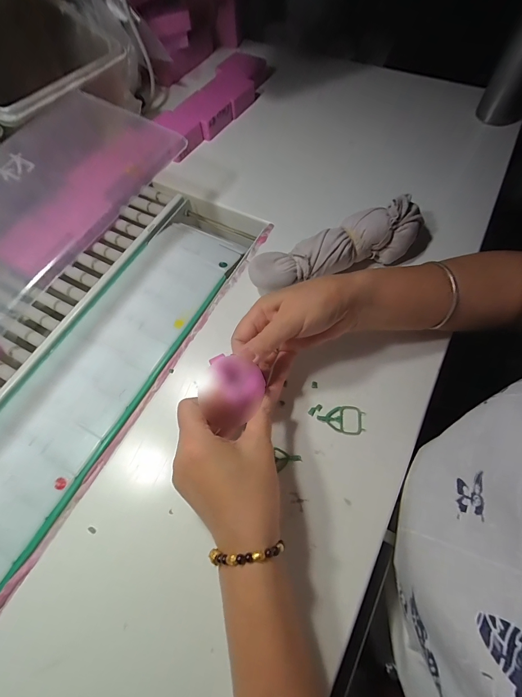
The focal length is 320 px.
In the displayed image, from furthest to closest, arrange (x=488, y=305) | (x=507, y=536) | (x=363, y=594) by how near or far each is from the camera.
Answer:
1. (x=488, y=305)
2. (x=363, y=594)
3. (x=507, y=536)

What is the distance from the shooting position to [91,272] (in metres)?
0.416

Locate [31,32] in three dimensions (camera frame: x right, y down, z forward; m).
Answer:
(-0.311, -0.427, 0.438)

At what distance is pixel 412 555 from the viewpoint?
0.254m

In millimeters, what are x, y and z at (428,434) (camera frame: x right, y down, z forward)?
(223, 114, 429)

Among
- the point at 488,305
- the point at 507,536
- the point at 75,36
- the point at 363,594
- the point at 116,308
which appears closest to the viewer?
the point at 507,536

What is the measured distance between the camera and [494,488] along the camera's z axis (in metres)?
0.214

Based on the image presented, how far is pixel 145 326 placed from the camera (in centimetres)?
36.6

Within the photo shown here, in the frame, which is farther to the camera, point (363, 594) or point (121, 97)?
point (121, 97)

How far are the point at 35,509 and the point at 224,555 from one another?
191 millimetres

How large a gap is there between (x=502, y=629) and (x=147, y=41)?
29.23 inches

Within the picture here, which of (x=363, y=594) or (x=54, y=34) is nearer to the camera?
(x=363, y=594)

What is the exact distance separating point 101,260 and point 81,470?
0.261 meters

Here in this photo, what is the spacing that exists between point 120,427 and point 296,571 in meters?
0.210

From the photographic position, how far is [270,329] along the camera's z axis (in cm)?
27.5

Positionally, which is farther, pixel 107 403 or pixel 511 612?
pixel 107 403

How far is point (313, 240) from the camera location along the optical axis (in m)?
0.362

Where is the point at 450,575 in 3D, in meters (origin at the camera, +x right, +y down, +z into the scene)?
(0.125, 0.149, 0.214)

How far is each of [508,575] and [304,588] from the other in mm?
146

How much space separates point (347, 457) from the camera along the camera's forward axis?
310 mm

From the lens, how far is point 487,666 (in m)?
0.168

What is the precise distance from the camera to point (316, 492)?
11.72 inches

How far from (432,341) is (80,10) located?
62.4 cm
